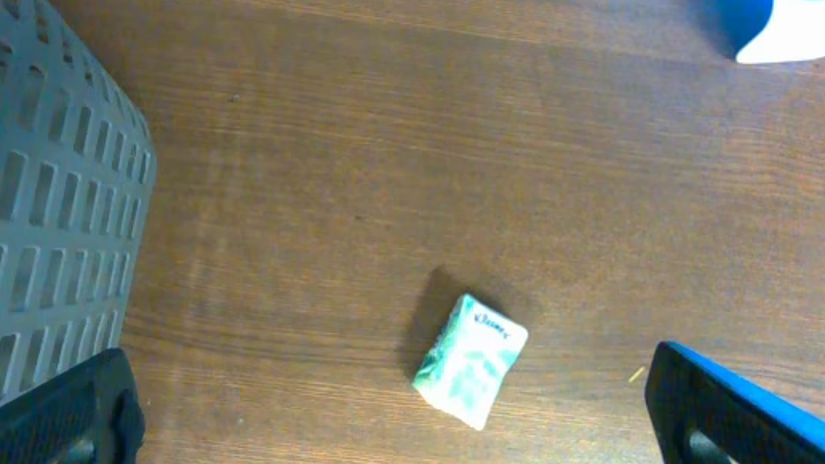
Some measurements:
need to line the fingers up with the grey perforated plastic bin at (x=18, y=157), which way, left or right? Tell me briefly.
=> Left, that's it.
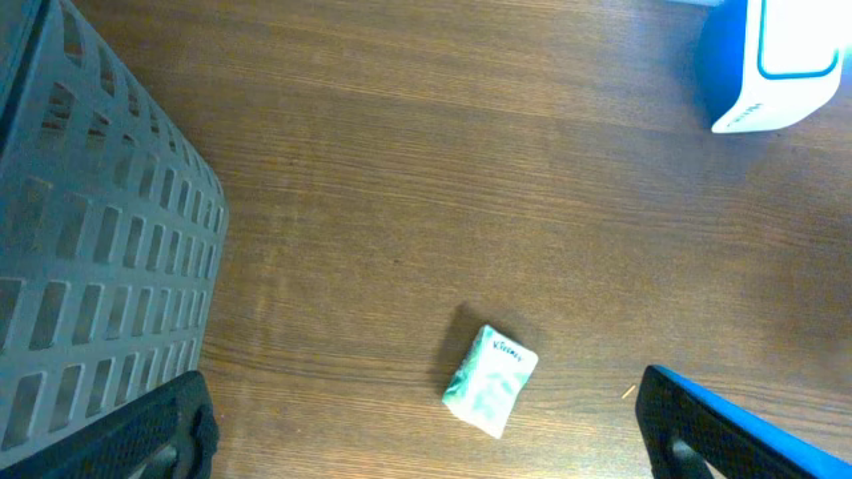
need to line the fingers up with the soft teal-and-white tissue pack, which way, left or right? Tell me briefly.
=> Right, that's it.
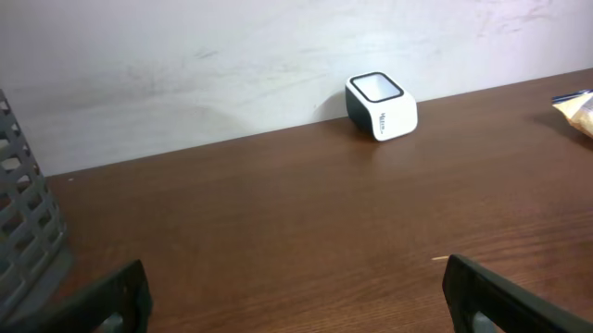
need to line the fingers up with the grey basket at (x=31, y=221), which way, left or right? Tell me briefly.
=> Left, that's it.
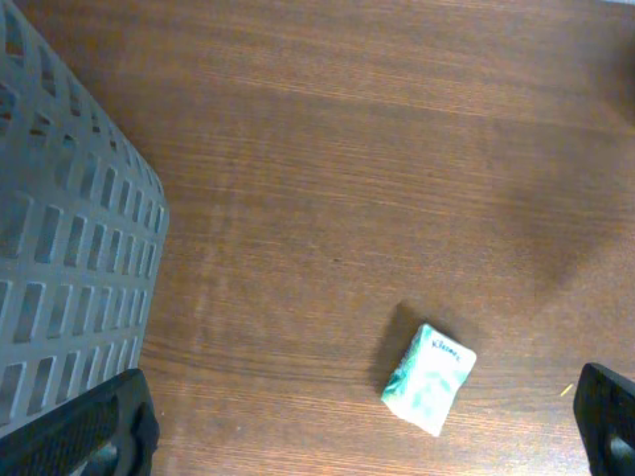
need to line the fingers up with the soft teal-and-white tissue pack at (x=434, y=369), which way, left or right? Tell me briefly.
=> Right, that's it.
